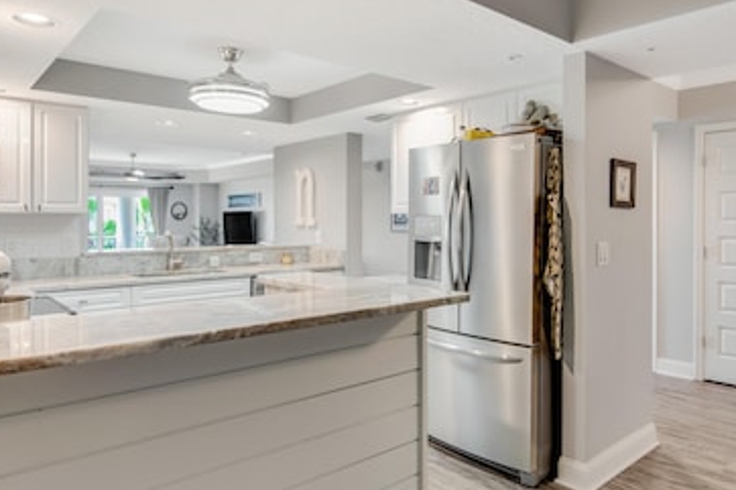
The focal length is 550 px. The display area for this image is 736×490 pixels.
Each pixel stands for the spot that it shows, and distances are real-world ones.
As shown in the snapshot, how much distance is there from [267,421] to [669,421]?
10.2 feet

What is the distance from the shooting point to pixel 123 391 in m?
1.57

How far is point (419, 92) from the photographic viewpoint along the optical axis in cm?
386

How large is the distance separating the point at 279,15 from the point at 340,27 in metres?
0.28

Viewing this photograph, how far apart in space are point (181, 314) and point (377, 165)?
5960 mm

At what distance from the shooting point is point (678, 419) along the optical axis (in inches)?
145

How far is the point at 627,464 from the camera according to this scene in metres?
3.07

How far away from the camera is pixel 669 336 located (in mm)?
4719

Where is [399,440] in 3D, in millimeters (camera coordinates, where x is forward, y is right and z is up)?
(2204, 140, -769)

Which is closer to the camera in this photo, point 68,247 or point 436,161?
point 436,161

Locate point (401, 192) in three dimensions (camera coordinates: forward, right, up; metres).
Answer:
(4.62, 0.31, 0.46)

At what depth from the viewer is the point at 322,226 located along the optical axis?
6.27 meters

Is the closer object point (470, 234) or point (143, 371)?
point (143, 371)

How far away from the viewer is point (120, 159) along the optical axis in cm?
971

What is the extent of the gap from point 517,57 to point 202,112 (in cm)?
297

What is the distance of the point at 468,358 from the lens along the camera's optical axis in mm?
3165

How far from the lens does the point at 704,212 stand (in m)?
4.37

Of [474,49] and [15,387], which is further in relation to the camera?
[474,49]

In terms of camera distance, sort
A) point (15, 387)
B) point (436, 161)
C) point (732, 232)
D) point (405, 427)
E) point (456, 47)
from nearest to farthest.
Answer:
1. point (15, 387)
2. point (405, 427)
3. point (456, 47)
4. point (436, 161)
5. point (732, 232)

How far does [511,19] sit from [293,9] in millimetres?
943

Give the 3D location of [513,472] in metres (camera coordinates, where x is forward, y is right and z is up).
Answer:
(3.01, 0.82, -1.25)

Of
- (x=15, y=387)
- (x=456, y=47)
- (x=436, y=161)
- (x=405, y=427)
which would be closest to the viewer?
(x=15, y=387)

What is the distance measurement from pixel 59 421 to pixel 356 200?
4.61m
